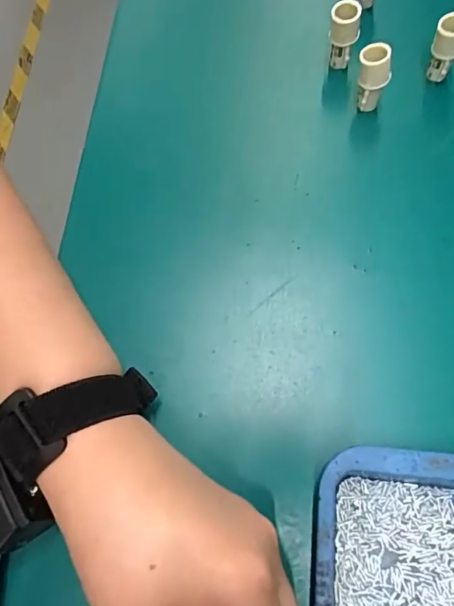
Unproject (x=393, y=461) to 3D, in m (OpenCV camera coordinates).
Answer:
(0.082, 0.079, 0.219)

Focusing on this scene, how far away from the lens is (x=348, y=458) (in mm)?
220

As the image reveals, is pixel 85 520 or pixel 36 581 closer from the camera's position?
pixel 85 520

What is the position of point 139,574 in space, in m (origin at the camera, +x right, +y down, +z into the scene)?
(-0.034, 0.105, 0.170)

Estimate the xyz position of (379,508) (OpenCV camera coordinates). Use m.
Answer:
(0.079, 0.106, 0.228)

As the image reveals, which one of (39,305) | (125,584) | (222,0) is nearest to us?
(125,584)

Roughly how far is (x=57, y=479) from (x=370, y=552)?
15.8 centimetres

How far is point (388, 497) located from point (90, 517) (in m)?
0.15

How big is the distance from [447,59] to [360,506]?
0.28 meters

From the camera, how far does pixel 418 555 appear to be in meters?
0.22

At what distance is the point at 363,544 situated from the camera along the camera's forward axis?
223mm

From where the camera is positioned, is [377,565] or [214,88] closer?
[377,565]

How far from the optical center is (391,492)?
230 mm

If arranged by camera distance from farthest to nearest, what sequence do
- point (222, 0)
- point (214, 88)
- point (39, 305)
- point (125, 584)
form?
point (214, 88)
point (222, 0)
point (39, 305)
point (125, 584)

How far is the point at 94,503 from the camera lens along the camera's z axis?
178 mm

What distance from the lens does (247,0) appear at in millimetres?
743

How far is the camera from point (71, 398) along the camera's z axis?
0.648 ft

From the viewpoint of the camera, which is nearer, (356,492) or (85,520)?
(85,520)

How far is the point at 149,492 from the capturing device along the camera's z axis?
0.19 metres

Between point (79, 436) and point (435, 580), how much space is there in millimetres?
187

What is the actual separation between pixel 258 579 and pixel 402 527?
98mm

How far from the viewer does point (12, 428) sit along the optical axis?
0.19 metres
